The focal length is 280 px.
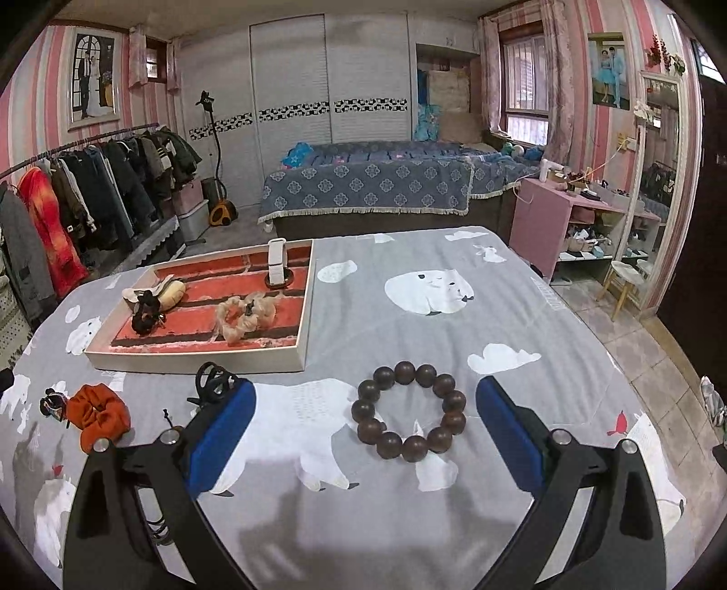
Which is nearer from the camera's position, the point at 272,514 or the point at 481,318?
the point at 272,514

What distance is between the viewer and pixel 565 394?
197 millimetres

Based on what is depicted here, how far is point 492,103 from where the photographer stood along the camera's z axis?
244.1 centimetres

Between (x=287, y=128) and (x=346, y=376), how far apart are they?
3.50 meters

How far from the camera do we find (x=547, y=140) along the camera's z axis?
5.769 feet

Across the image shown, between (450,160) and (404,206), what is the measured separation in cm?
42.7

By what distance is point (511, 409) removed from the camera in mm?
81

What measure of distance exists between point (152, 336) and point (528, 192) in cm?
195.4

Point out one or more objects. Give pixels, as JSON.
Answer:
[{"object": "bead bracelet", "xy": [410, 416]}]

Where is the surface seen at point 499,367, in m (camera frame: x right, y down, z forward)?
(0.127, 0.066, 0.238)

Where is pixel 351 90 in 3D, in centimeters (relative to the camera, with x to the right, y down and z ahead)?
(-15.6, -247.8, 268.1)

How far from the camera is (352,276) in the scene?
37.7cm

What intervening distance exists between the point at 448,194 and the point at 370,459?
1683 mm

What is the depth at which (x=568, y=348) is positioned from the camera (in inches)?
9.28

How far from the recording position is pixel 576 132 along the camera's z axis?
1483 millimetres

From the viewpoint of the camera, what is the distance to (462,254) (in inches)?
16.34

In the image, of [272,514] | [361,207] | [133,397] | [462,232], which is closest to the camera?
[272,514]

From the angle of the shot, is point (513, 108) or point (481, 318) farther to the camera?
point (513, 108)
